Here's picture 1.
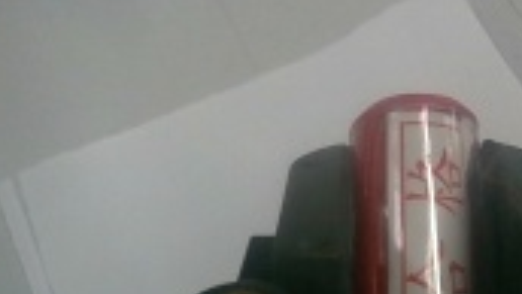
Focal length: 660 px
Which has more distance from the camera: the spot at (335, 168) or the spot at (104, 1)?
the spot at (104, 1)
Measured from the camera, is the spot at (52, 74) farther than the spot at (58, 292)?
yep
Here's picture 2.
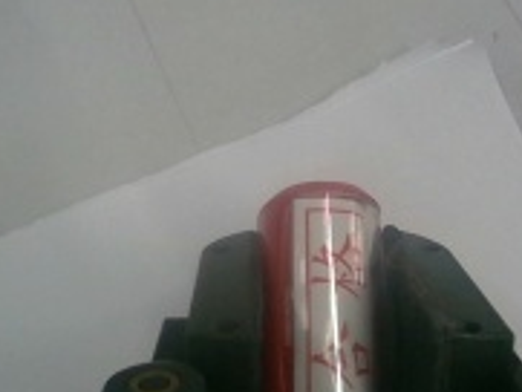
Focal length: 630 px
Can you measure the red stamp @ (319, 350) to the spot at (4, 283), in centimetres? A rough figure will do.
about 8 centimeters
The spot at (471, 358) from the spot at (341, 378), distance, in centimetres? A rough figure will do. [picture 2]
about 2 centimeters
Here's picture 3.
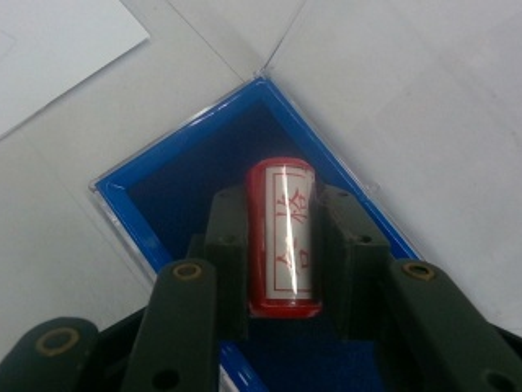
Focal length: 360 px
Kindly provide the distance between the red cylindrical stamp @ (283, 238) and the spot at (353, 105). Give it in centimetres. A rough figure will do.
about 11 centimeters
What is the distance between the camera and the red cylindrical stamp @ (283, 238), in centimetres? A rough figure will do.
about 9 centimeters
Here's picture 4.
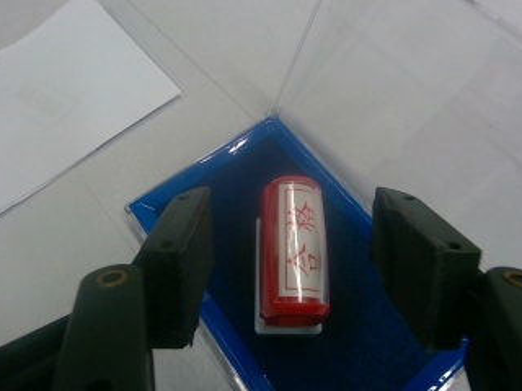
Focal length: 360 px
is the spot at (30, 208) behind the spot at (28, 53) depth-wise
nope
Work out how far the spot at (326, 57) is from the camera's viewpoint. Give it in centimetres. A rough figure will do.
about 21 centimeters
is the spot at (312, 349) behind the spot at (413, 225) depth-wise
yep
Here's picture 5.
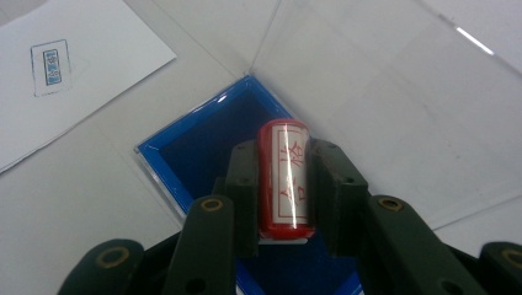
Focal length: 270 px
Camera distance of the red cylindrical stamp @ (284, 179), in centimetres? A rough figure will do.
about 9 centimeters
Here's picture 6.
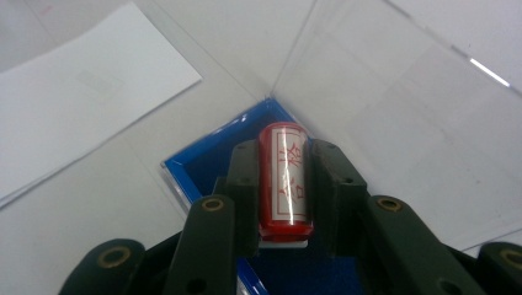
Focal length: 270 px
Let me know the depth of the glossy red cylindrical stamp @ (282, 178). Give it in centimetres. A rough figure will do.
about 9 centimeters
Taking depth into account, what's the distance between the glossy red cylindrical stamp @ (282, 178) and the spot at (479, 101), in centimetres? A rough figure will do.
about 20 centimeters
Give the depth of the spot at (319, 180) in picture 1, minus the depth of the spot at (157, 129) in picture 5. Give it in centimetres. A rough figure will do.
-8 centimeters
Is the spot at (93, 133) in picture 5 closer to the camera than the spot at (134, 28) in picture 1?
yep
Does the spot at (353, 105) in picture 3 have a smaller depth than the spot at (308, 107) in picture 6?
yep
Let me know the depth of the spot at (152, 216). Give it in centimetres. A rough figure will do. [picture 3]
about 13 centimeters
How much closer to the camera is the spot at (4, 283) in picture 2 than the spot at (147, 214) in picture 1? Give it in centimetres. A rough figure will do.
6 centimeters
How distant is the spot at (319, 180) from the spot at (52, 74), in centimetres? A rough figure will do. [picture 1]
about 16 centimeters
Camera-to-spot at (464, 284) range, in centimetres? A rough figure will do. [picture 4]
about 7 centimeters
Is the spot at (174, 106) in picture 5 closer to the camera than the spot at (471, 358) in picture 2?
nope
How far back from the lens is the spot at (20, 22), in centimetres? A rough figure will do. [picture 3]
about 16 centimeters
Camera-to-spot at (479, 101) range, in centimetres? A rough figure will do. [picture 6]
about 21 centimeters
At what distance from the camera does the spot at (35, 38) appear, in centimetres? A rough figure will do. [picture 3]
about 16 centimeters
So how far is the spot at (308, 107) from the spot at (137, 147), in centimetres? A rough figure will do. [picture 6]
about 12 centimeters
